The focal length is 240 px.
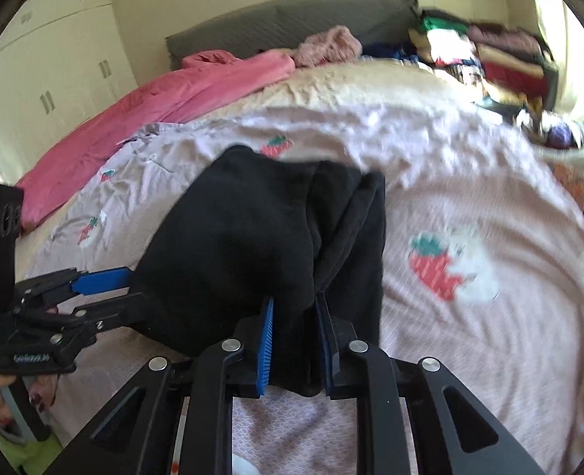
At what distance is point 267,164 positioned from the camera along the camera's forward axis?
0.256 m

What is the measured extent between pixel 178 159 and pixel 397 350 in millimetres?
466

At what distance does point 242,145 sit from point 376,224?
20.6cm

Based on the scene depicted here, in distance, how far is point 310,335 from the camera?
0.119m

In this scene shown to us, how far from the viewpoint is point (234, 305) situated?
0.450 feet

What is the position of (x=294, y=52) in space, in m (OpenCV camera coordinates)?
(0.011, -1.178, 1.195)

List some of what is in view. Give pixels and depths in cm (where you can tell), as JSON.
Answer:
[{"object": "grey headboard", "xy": [289, 26]}, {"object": "black garment", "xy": [238, 237], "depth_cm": 16.2}]

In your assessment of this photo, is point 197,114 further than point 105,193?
Yes

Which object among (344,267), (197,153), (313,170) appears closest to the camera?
(344,267)

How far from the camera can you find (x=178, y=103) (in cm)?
72.7

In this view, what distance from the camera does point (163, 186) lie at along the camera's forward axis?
0.374 meters

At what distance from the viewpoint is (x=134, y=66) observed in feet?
5.793

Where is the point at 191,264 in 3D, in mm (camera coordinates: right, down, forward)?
(-69, 18, 154)

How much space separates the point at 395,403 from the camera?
4.8 cm

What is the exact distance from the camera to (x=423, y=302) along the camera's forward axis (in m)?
0.163

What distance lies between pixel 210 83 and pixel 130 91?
2.237m

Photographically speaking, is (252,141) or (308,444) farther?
(252,141)

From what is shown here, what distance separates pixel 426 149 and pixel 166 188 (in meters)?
0.427
